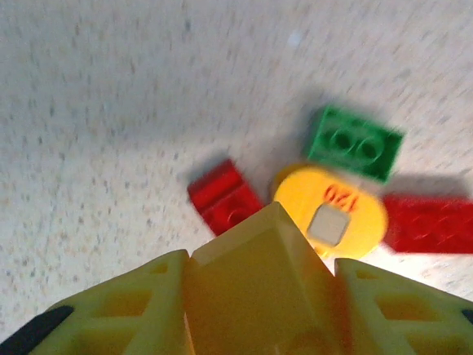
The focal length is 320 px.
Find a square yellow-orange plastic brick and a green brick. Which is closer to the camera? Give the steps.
Square yellow-orange plastic brick: pixel (259, 291), depth ≈ 7.4 cm
Green brick: pixel (348, 142), depth ≈ 17.7 cm
Depths: 7.4 < 17.7
Closer to the camera: square yellow-orange plastic brick
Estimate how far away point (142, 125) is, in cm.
18.9
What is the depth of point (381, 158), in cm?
18.0
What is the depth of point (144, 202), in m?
0.193
